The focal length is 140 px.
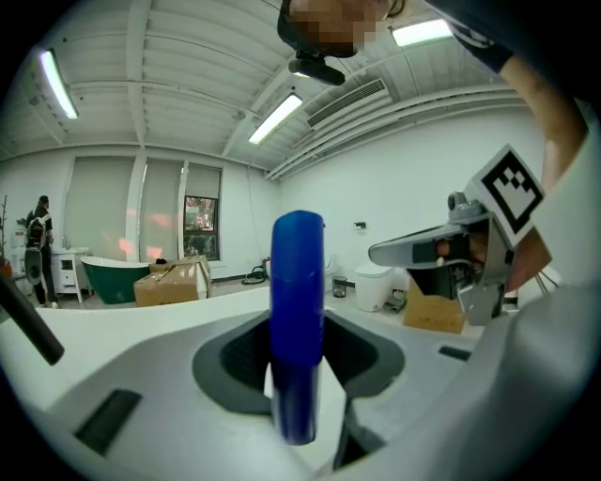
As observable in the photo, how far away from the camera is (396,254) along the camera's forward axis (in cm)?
13.0

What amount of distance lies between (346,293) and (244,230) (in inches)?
97.11

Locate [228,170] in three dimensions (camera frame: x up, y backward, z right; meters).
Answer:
(1.619, -2.839, -1.619)

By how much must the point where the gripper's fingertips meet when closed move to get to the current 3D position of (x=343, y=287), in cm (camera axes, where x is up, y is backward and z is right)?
(-62.9, -190.4, 64.0)

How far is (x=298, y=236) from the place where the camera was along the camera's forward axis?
64mm

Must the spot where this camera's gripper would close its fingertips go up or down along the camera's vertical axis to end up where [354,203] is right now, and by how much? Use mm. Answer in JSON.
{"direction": "up", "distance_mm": 685}

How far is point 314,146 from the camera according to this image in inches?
85.46

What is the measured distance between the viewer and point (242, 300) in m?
0.683

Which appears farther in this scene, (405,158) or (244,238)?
(244,238)

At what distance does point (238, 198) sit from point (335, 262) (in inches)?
98.35

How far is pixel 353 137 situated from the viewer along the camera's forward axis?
2049mm

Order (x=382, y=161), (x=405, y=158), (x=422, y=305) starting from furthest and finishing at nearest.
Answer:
(x=382, y=161) → (x=405, y=158) → (x=422, y=305)

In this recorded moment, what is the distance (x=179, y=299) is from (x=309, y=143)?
305.0 cm

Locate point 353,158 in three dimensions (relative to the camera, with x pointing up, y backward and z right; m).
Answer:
(1.438, -2.158, 0.927)

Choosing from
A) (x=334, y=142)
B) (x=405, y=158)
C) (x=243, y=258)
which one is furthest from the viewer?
(x=243, y=258)

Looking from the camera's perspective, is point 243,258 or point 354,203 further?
point 243,258

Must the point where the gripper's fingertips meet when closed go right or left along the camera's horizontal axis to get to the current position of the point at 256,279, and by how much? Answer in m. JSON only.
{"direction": "left", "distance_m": 0.929}

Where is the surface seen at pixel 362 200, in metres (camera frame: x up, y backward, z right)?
(0.654, -2.110, 1.008)

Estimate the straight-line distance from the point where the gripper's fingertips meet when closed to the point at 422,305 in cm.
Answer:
144.6

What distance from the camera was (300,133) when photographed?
2.281 m

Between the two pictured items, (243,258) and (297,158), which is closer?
(297,158)

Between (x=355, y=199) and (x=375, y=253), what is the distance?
231.9 centimetres

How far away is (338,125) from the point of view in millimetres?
1749

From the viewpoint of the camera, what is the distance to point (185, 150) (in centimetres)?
215.8

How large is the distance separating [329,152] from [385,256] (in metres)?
2.924

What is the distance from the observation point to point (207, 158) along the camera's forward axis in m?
2.485

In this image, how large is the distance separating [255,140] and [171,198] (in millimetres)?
1952
